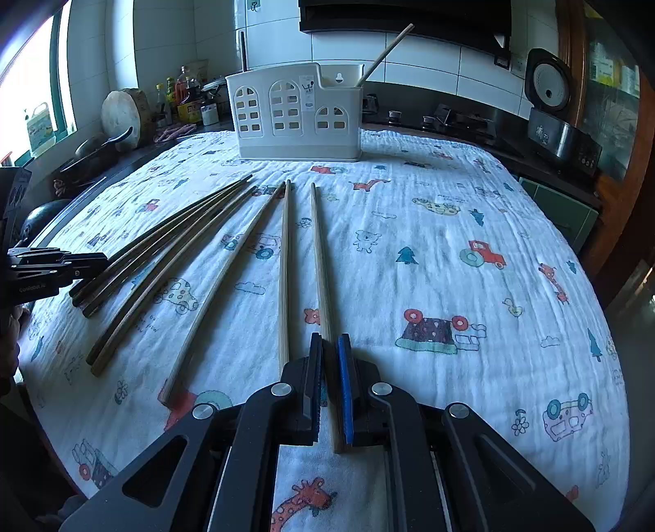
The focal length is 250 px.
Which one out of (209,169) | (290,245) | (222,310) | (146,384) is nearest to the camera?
(146,384)

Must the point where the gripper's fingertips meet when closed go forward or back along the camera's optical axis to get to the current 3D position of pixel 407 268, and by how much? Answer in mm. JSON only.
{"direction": "forward", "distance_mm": 40}

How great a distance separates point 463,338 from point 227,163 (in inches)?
15.15

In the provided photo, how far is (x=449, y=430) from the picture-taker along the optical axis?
0.055 m

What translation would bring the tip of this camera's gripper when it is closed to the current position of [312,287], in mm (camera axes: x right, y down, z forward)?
(-10, -31, 29)

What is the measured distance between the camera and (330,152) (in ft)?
1.036

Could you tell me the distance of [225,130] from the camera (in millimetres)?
550

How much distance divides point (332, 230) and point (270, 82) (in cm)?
23.9

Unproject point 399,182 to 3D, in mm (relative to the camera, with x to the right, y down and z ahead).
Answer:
(85, -111, 269)

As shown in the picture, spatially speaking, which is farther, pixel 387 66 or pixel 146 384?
pixel 387 66

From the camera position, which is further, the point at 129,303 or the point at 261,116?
the point at 261,116

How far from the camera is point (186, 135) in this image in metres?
0.694

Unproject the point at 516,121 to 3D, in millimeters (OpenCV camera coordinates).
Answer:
(877, -725, 738)

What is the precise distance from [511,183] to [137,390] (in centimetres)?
51.5

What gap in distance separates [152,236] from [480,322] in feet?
0.931

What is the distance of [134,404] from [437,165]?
0.434 m

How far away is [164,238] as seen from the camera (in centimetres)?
19.9

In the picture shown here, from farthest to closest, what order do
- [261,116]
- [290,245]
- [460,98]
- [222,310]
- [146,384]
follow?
[460,98] → [261,116] → [290,245] → [222,310] → [146,384]

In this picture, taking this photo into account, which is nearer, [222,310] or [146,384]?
[146,384]

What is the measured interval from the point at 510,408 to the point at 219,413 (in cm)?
13.7

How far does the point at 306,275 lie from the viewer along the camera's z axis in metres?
0.166

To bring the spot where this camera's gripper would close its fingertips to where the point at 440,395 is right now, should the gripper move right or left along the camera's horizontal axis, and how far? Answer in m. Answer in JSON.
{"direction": "right", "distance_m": 0.055}

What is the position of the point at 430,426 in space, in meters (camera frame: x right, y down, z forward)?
(0.031, 0.045, 0.062)

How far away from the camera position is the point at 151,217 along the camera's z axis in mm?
240

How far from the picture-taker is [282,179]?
0.272m

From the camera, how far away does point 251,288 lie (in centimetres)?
15.9

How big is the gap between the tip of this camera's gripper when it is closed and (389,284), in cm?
5.9
